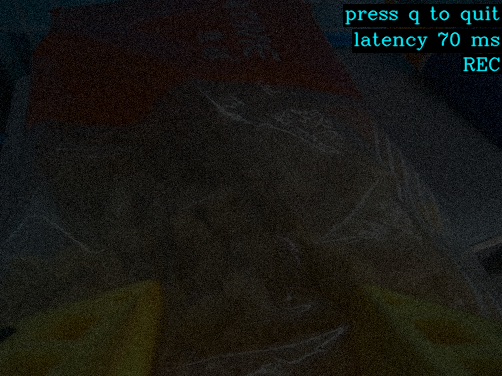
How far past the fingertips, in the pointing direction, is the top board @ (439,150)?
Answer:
Around 119 mm
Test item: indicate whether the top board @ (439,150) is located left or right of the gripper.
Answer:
Right
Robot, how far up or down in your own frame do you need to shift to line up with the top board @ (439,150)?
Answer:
Up by 6 mm
